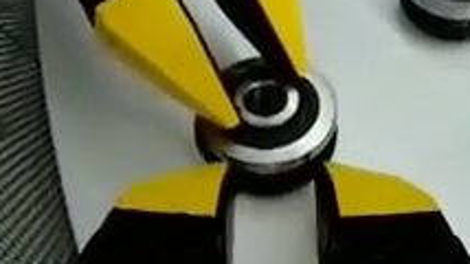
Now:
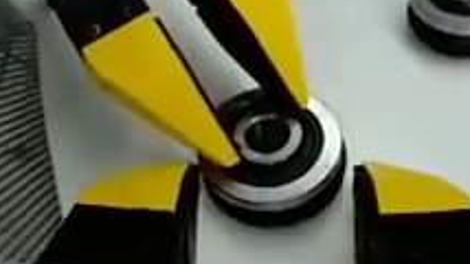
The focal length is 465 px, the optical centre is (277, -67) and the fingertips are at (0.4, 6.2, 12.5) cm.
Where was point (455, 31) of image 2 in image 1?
[445, 15]
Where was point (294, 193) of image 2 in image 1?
[288, 157]
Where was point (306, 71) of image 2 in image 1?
[306, 42]
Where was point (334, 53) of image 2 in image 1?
[329, 30]
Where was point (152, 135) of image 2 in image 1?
[153, 100]
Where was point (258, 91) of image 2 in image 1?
[257, 59]
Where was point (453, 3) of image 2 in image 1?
out of view
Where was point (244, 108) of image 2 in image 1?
[244, 75]
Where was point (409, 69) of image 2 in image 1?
[399, 49]
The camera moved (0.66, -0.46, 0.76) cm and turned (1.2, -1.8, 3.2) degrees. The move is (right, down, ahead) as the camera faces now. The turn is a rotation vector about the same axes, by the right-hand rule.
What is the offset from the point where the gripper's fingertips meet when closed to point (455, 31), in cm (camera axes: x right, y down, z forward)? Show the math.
Match in image 1: (445, 15)
Lens distortion: too large to triangulate
Depth by eye ≈ 15.6 cm
Right of the camera ≈ 6.4 cm
Down from the camera ≈ 3.5 cm
Offset = (right, down, depth) - fingertips = (6.4, 3.5, 15.6) - (0.4, 6.2, 12.5) = (6.0, -2.7, 3.1) cm
Would closing now pinch that exact spot? no
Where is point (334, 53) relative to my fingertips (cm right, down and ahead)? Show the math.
Match in image 1: (329, 30)
Lens distortion: too large to triangulate
Depth by eye ≈ 17.4 cm
Right of the camera = (x - centre x) × depth / focal length = (334 - 277) × 17.4 / 465 = 2.1 cm
Down from the camera = (y - centre y) × depth / focal length = (53 - (-67)) × 17.4 / 465 = 4.5 cm
Offset = (right, down, depth) - fingertips = (2.1, 4.5, 17.4) - (0.4, 6.2, 12.5) = (1.7, -1.7, 4.9) cm
Would closing now pinch that exact spot? no
